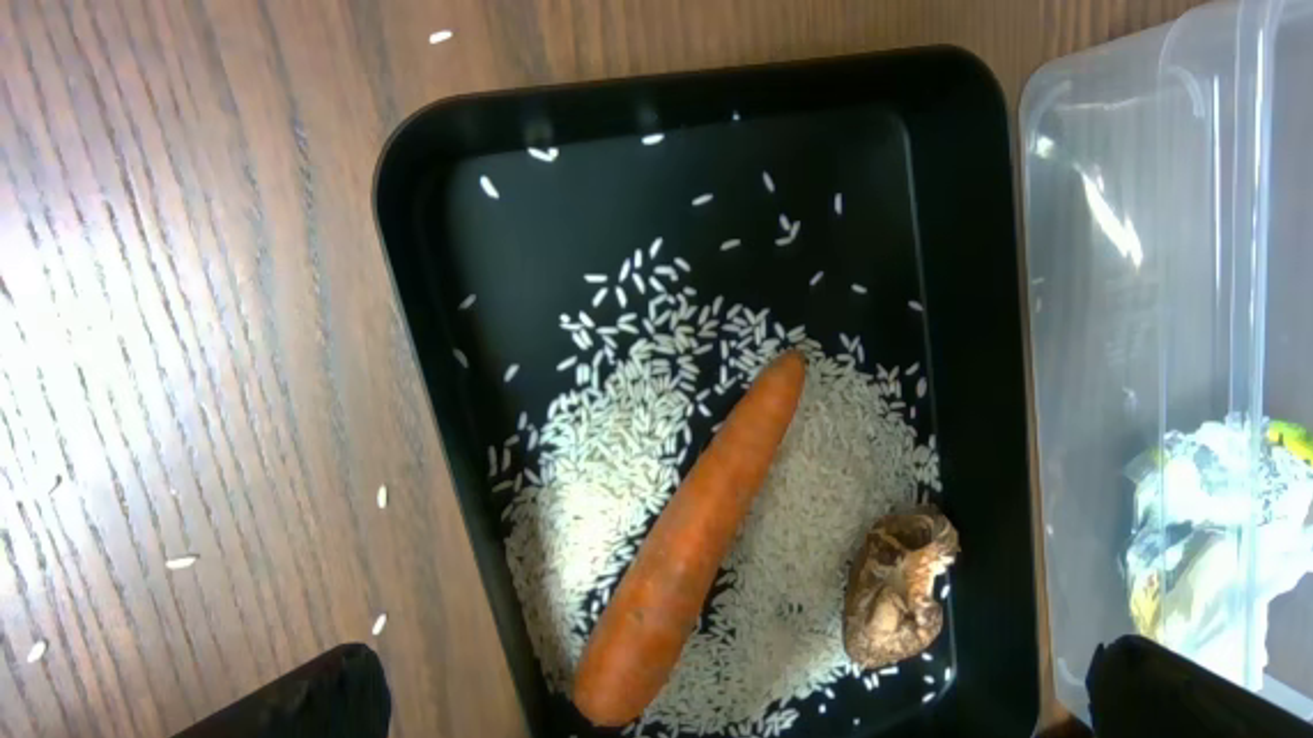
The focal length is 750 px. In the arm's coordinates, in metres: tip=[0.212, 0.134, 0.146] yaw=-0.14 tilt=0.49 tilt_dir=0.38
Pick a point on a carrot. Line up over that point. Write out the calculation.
Carrot: at (690, 541)
Going straight down, the gripper lands at: (529, 427)
Gap right in the picture ≈ 0.044 m
Gap up in the picture ≈ -0.036 m
Picture right, in the arm's axes = (cos(yaw), sin(yaw)) = (cos(-0.14), sin(-0.14)) = (0.990, -0.140)
Picture up, in the arm's axes = (-sin(yaw), cos(yaw)) = (0.140, 0.990)
Move = gap right × picture right + gap up × picture up = 0.044 × (0.990, -0.140) + (-0.036) × (0.140, 0.990) = (0.039, -0.042) m
New position = tip + move = (0.212, 0.134) + (0.039, -0.042) = (0.251, 0.092) m
Distance to move = √(0.039² + (-0.042)²) = 0.057 m
Lined up already (within 0.02 m)? 0.057 ≥ 0.02, so no
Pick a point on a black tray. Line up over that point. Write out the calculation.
Black tray: at (438, 346)
Going straight down, the gripper lands at: (529, 427)
Gap right in the picture ≈ -0.024 m
Gap up in the picture ≈ 0.026 m
Picture right, in the arm's axes = (cos(yaw), sin(yaw)) = (cos(-0.14), sin(-0.14)) = (0.990, -0.140)
Picture up, in the arm's axes = (-sin(yaw), cos(yaw)) = (0.140, 0.990)
Move = gap right × picture right + gap up × picture up = -0.024 × (0.990, -0.140) + 0.026 × (0.140, 0.990) = (-0.020, 0.029) m
New position = tip + move = (0.212, 0.134) + (-0.020, 0.029) = (0.192, 0.163) m
Distance to move = √((-0.020)² + 0.029²) = 0.035 m
Lined up already (within 0.02 m)? 0.035 ≥ 0.02, so no
